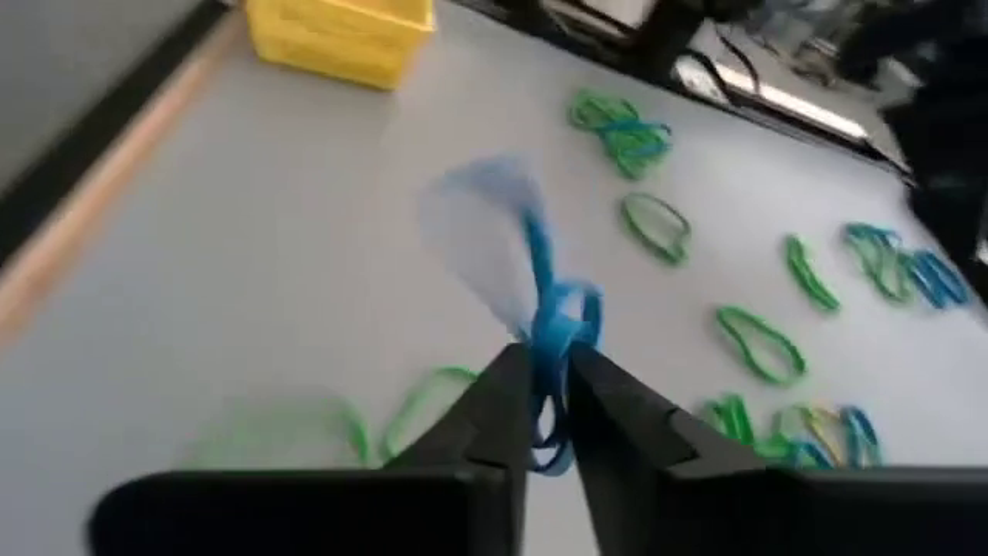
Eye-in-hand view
Query: What is the depth gap between the gripper fingertips and the yellow basket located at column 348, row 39, along the approach direction only? Reply in plain English.
Result: I'd say 0.254 meters.
Query: How far left or right should I steer the arm to line up with the yellow basket? Reply in plain English.
Result: For the yellow basket: 0.107 meters to the left.
Query: From the end effector's own viewpoint, up or down to point at the yellow basket? Reply in plain English.
Result: Direction: up.
